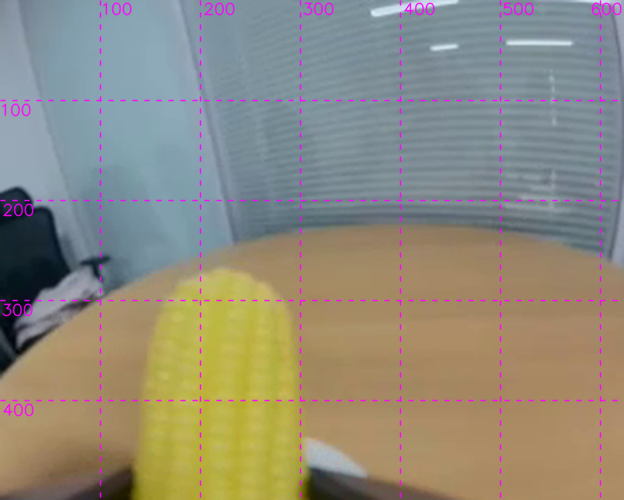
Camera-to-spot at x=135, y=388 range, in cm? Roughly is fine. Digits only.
24

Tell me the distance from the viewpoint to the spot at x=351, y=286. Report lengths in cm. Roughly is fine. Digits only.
44

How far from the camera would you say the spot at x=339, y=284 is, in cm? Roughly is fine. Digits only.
46

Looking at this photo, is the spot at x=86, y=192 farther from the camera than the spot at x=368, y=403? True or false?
true

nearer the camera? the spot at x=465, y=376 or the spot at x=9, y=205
spot at x=465, y=376

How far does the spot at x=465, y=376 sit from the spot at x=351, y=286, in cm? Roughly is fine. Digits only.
22

